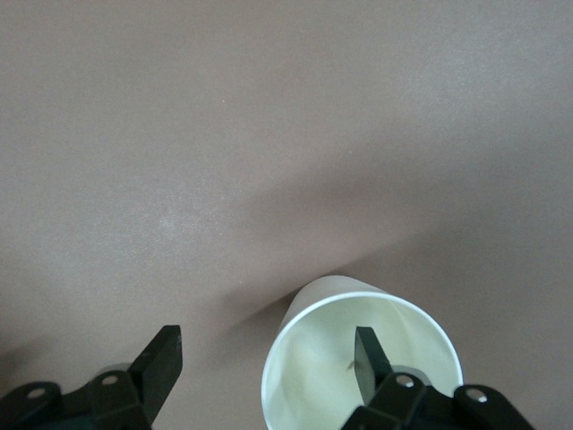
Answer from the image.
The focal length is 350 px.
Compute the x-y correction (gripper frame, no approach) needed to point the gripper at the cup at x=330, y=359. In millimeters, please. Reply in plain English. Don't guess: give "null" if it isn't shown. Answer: Needs 35 millimetres to the right and 26 millimetres down to point at the cup at x=330, y=359.
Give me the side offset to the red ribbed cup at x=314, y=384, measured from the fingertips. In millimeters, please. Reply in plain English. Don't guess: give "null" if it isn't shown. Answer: null
